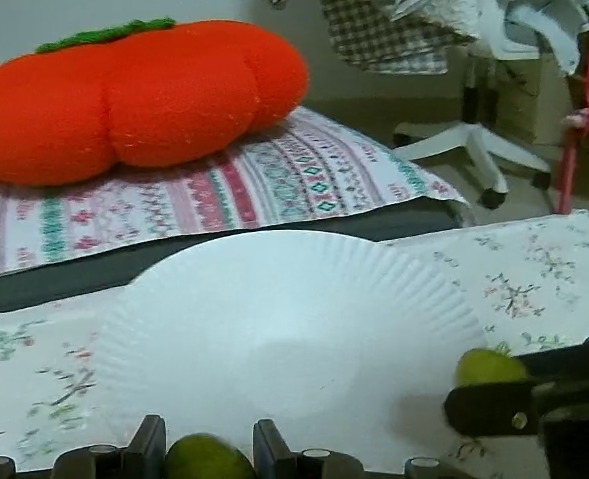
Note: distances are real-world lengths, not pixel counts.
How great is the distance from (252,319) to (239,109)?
6.78 inches

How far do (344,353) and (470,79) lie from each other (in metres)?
1.360

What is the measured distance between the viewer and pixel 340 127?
1.773 feet

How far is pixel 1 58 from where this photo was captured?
149.8 cm

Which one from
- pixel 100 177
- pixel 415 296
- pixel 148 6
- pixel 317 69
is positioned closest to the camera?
pixel 415 296

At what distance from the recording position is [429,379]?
25.2 centimetres

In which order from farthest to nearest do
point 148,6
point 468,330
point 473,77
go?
point 148,6, point 473,77, point 468,330

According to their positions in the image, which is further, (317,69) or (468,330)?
(317,69)

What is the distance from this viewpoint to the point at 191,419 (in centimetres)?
22.6

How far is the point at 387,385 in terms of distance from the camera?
0.261 metres

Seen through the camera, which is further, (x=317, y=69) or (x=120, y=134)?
(x=317, y=69)

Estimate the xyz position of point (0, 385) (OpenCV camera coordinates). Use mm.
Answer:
(-179, 86, 254)

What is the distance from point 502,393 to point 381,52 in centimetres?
116.1

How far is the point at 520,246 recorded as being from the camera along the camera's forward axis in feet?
1.453

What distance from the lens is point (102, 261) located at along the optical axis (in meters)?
0.345

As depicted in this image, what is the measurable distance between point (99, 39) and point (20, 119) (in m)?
0.121

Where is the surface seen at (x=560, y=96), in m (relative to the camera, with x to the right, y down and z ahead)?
(1.124, -0.626, 1.794)

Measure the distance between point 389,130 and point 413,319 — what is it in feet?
5.407

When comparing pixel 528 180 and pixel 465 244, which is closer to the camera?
pixel 465 244

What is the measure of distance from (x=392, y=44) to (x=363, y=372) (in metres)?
1.039

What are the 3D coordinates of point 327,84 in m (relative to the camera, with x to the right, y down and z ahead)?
(0.148, -0.620, 1.913)

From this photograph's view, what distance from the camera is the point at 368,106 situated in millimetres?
1972

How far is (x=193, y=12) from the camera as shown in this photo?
5.430 ft
